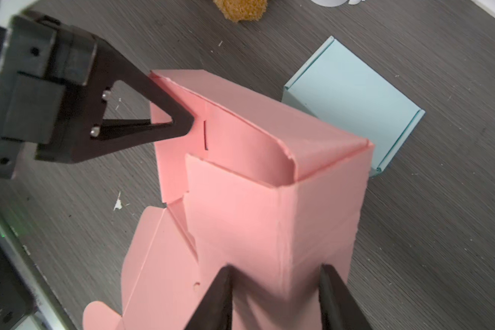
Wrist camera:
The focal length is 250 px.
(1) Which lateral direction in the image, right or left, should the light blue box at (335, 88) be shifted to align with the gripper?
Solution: left
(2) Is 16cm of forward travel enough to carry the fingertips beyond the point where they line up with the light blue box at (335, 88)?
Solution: no
